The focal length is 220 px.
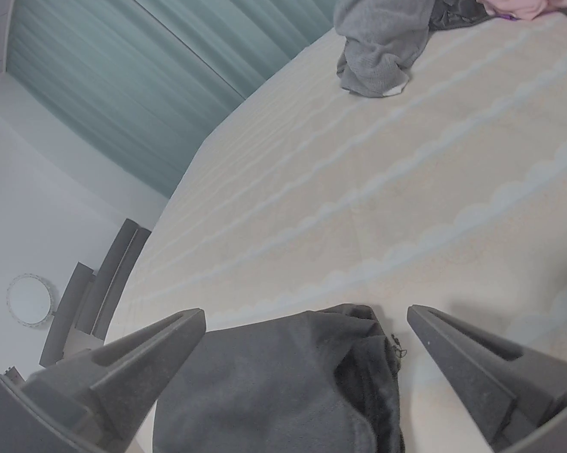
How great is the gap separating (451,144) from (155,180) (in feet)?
8.735

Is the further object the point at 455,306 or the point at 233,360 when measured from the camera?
the point at 233,360

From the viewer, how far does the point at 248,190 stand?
383 mm

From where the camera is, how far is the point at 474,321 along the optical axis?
0.092 meters

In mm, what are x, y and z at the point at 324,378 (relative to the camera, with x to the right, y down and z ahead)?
(24, 95, 124)

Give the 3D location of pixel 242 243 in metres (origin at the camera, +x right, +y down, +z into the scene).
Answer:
(-0.056, 0.023, 0.305)

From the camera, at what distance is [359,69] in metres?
0.228

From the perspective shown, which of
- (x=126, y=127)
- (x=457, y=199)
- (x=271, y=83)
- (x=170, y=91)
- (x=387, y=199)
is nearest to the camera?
(x=457, y=199)

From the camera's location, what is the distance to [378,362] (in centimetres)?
11.1

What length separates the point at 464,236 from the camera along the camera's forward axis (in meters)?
0.115

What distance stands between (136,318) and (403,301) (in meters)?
0.630

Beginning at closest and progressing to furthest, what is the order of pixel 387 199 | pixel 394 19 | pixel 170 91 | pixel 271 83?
1. pixel 387 199
2. pixel 394 19
3. pixel 271 83
4. pixel 170 91

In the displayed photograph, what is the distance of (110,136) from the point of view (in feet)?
5.899

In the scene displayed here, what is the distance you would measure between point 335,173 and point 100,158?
107.92 inches

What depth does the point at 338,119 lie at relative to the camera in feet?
0.948

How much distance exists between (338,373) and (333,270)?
80mm

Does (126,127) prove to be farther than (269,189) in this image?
Yes

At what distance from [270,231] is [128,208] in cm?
247.5

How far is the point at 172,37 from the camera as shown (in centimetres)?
108.2

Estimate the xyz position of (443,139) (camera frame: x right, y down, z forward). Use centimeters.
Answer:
(13.6, -7.2, 15.2)

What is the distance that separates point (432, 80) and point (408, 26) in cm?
11.4

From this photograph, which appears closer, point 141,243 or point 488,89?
point 488,89

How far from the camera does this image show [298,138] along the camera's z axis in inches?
13.79
